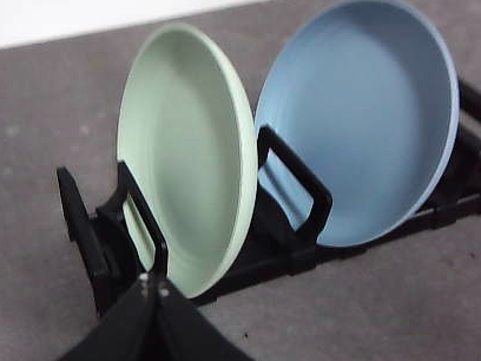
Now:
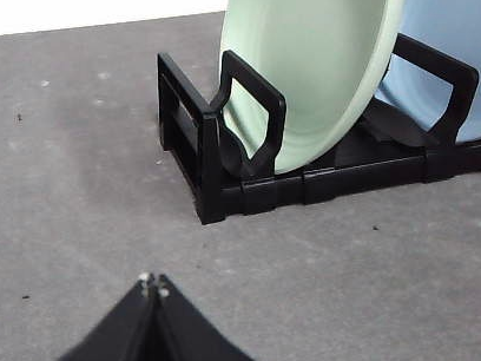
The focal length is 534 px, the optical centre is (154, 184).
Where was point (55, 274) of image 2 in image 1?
out of view
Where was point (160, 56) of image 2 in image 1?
[61, 168]
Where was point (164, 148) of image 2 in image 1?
[70, 238]
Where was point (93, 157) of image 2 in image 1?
[4, 254]
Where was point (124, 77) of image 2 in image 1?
[32, 133]
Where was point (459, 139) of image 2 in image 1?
[319, 242]
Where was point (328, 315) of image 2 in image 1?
out of view
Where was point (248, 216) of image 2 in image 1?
hidden
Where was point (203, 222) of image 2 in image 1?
hidden
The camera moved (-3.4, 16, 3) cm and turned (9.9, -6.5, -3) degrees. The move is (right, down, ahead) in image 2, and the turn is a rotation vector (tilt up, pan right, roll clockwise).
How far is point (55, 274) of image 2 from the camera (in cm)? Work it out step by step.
Match in image 1: out of view, so can't triangulate
Depth by eye ~ 31.7 cm
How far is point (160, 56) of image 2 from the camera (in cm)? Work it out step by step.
Match in image 1: (61, 168)
Lens distortion: small
With the camera's turn undone = (61, 168) rotated by (-9.9, 6.5, 3) degrees = (121, 257)
Disparity in y = 257 - 56 = 201 px
Pixels from centre = 257 - 184 = 73 px
Depth = (focal length * move down - pixels from centre * move ahead) / disparity = (534 * 16 - 73 * 3) / 201 = (8544 - 219) / 201 = 8325 / 201 = 41.4 cm
